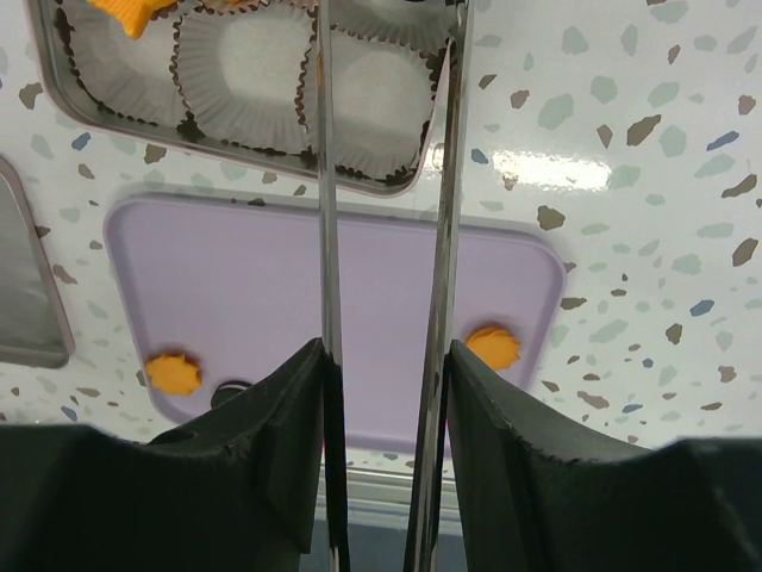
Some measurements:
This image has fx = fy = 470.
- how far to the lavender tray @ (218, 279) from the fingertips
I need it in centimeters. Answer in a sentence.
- The lavender tray @ (218, 279) lies roughly 22.4 centimeters from the fingertips.
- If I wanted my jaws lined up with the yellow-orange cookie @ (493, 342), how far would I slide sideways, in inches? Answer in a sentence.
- The horizontal offset in the image from the tool tip to the yellow-orange cookie @ (493, 342) is 2.9 inches right.
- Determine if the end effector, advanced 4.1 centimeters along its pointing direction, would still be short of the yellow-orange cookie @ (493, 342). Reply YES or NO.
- YES
